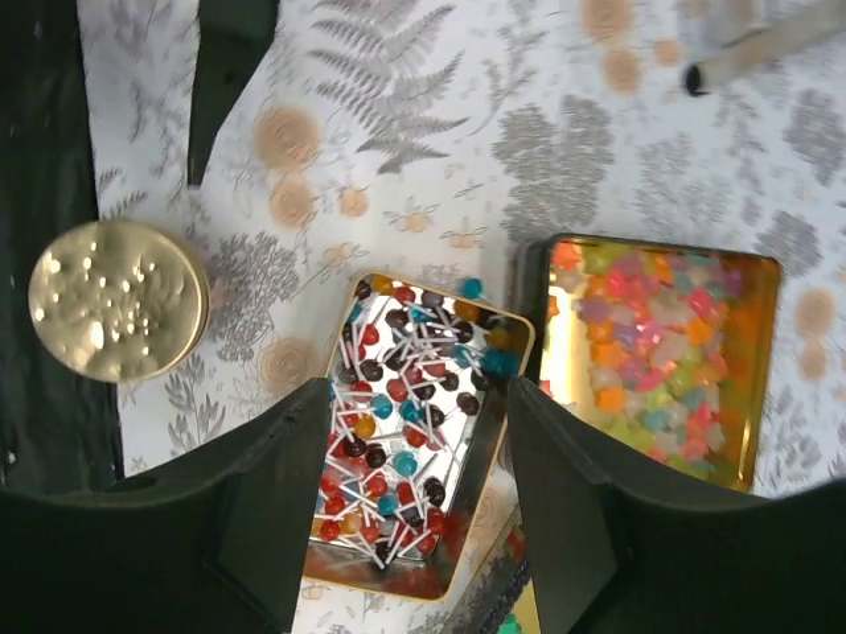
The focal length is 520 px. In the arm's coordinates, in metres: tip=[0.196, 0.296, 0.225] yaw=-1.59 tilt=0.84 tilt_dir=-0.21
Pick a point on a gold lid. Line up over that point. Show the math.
Gold lid: pixel (119, 291)
Spot straight below the gripper: (362, 337)
Error right in the image: about -0.126 m
Error up in the image: about 0.030 m
Image right, in the arm's axes = (cos(yaw), sin(yaw)) = (cos(-1.59), sin(-1.59)) = (-0.019, -1.000)
Image up, in the arm's axes = (-sin(yaw), cos(yaw)) = (1.000, -0.019)
Move = error right * image right + error up * image up = -0.126 * (-0.019, -1.000) + 0.030 * (1.000, -0.019) = (0.032, 0.125) m
Target = tip + move = (0.196, 0.296) + (0.032, 0.125) = (0.228, 0.421) m
Distance to move = sqrt(0.032^2 + 0.125^2) = 0.129 m
Lined up before moving (within 0.02 m)? 0.129 >= 0.02, so no
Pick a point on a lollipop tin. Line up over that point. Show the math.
Lollipop tin: pixel (424, 362)
Spot straight below the gripper: (362, 337)
Error right in the image: about 0.039 m
Error up in the image: about -0.016 m
Image right, in the arm's axes = (cos(yaw), sin(yaw)) = (cos(-1.59), sin(-1.59)) = (-0.019, -1.000)
Image up, in the arm's axes = (-sin(yaw), cos(yaw)) = (1.000, -0.019)
Move = error right * image right + error up * image up = 0.039 * (-0.019, -1.000) + (-0.016) * (1.000, -0.019) = (-0.017, -0.039) m
Target = tip + move = (0.196, 0.296) + (-0.017, -0.039) = (0.179, 0.257) m
Distance to move = sqrt((-0.017)^2 + (-0.039)^2) = 0.043 m
Lined up before moving (within 0.02 m)? 0.043 >= 0.02, so no
